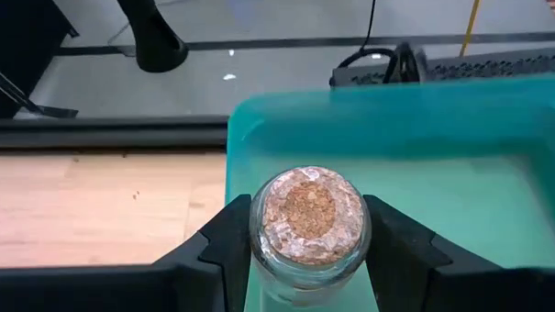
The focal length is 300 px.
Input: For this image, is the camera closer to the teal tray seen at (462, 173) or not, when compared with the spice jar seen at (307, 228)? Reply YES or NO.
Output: NO
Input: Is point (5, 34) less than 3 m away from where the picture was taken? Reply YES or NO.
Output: YES
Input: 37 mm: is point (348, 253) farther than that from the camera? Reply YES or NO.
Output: YES
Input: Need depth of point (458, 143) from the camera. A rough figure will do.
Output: 18 cm
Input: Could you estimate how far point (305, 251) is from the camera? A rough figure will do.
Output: 8 cm
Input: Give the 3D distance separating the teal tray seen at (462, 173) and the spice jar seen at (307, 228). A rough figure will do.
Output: 15 cm
